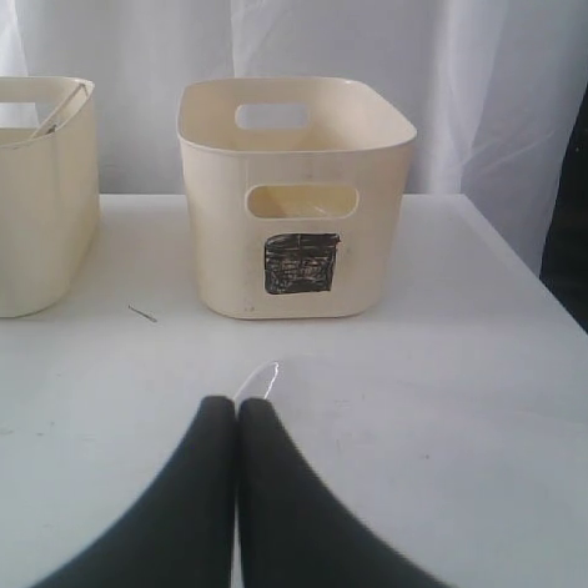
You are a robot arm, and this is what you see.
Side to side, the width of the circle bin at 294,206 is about 14.5 centimetres.
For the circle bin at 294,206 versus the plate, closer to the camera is the plate.
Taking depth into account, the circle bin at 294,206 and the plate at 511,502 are 25.6 centimetres apart.
